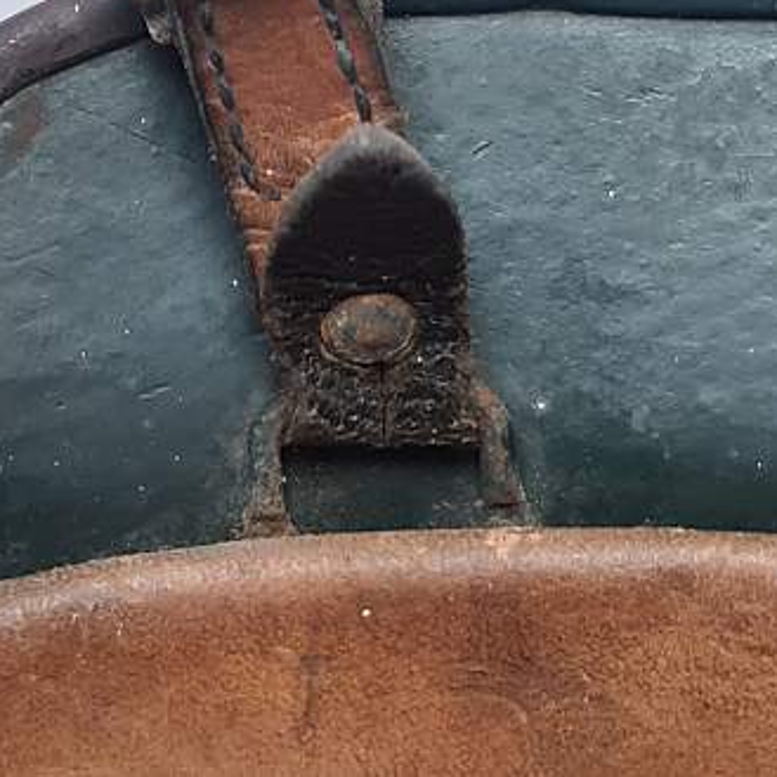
Q: From the viewpoint of this shot, is the brown leather strap seen at (x=270, y=31) under 200 millimetres away?
A: Nope.
Q: Find the distance between the brown leather strap seen at (x=270, y=31) and the stitching seen at (x=223, y=81).
A: Approximately 8 millimetres.
Q: How far apart, point to point, are the metal hardware seen at (x=369, y=329) and the point at (x=678, y=38)?
A: Roughly 54 millimetres.
Q: Please tell me the depth of the dark leather tab seen at (x=402, y=277) as seen from the camera.
A: Around 355 millimetres.
Q: camera to the point at (x=678, y=38) distance pls
A: Close to 378 millimetres.
Q: Report the depth value at the stitching seen at (x=223, y=81).
A: That's 372 millimetres.
Q: Estimate the camera's range to the metal hardware seen at (x=369, y=329).
A: Close to 356 millimetres.
